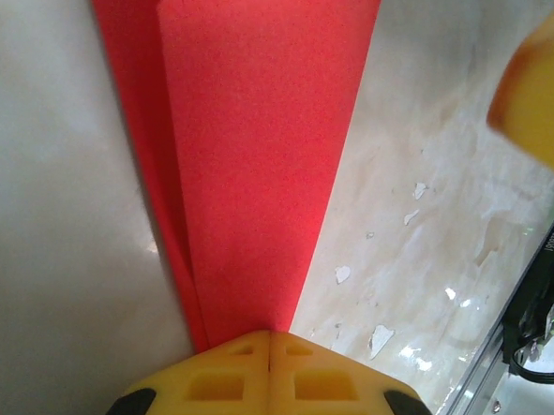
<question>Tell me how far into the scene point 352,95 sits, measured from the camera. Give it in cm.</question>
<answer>Estimated at 9.0 centimetres.</answer>
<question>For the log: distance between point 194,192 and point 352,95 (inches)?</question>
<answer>They're about 1.9 inches apart.</answer>
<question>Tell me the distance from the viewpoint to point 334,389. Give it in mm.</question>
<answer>The camera is 71 millimetres from point 334,389.</answer>
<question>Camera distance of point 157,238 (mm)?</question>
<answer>Approximately 69 millimetres.</answer>
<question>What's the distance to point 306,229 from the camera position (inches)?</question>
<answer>Roughly 3.5 inches.</answer>
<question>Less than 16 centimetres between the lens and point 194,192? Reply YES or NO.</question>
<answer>YES</answer>
